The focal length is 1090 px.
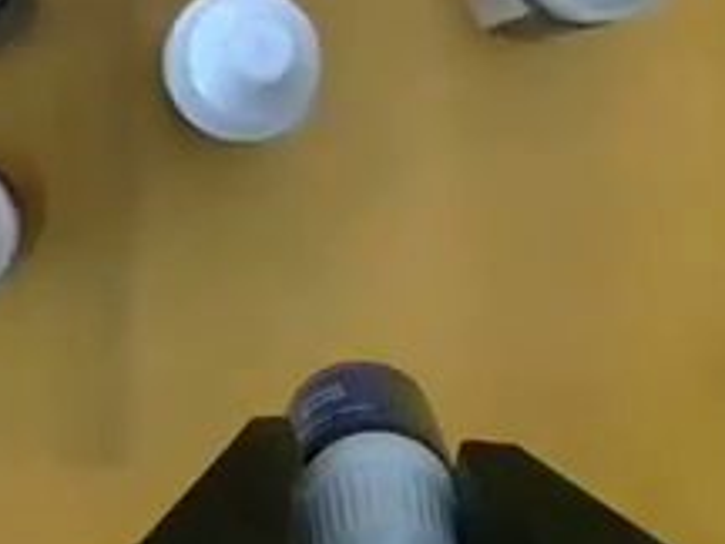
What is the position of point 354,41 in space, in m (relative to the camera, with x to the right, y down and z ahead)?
(-0.002, -0.033, 0.158)

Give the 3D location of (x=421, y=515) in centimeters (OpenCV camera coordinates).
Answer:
(0.5, 2.2, 9.8)

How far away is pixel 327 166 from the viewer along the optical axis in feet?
0.523

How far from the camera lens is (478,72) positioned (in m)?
0.162

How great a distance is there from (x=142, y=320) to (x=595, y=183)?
0.071 meters

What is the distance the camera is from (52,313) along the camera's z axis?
15.5 cm

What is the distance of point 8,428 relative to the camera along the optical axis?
156 millimetres

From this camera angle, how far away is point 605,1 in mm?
126

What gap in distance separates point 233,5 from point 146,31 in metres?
0.044

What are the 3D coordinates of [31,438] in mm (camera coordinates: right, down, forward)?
(-49, 24, 157)

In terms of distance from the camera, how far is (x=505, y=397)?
170mm

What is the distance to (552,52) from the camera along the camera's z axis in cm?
16.3

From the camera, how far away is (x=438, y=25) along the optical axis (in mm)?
160

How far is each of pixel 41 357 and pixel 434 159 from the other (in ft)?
0.211

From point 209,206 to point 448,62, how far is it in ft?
0.134

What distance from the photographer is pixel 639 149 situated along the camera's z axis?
0.552 ft

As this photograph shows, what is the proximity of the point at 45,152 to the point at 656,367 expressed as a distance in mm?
99

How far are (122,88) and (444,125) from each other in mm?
47
